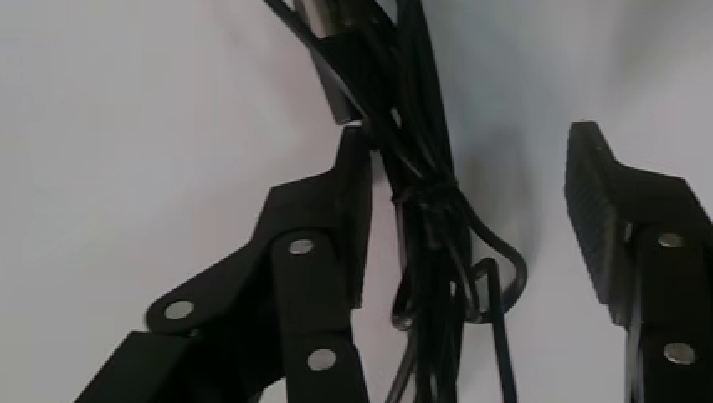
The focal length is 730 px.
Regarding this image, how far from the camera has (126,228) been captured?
17.0 cm

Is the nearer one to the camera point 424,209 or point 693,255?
point 693,255

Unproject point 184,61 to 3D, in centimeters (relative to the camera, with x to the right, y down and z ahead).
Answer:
(-3.9, -3.2, 16.8)

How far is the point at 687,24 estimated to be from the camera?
19.0cm

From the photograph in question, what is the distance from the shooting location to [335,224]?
127 mm

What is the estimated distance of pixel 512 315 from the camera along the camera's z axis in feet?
0.622

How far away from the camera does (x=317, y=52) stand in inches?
6.10

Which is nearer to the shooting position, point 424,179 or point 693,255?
point 693,255

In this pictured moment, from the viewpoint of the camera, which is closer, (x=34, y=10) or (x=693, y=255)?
(x=693, y=255)

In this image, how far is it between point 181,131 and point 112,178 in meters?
0.018

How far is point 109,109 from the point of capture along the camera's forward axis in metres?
0.167

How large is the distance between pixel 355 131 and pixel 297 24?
0.087 ft

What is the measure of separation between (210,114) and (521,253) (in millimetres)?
85

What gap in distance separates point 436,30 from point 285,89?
40mm

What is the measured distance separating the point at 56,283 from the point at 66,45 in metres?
0.052

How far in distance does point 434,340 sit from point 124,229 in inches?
2.91

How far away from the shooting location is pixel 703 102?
19.4 cm

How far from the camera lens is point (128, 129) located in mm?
168

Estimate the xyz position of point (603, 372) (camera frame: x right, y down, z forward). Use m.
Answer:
(0.067, 0.046, 0.197)

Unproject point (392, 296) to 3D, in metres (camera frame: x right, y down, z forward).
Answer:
(0.009, 0.023, 0.182)

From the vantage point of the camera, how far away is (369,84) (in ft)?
0.511
